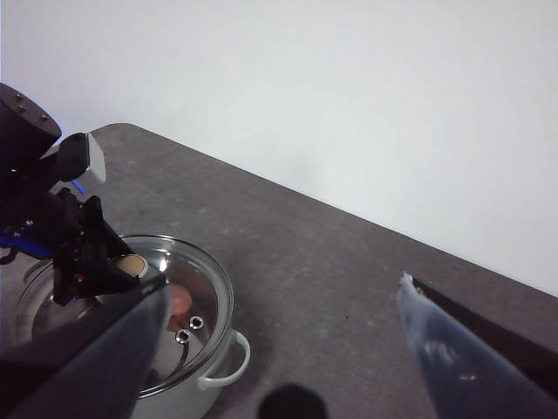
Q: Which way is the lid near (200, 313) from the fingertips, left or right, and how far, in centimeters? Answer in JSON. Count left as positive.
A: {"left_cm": 11}
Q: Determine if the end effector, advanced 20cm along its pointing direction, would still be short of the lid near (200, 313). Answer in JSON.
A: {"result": true}
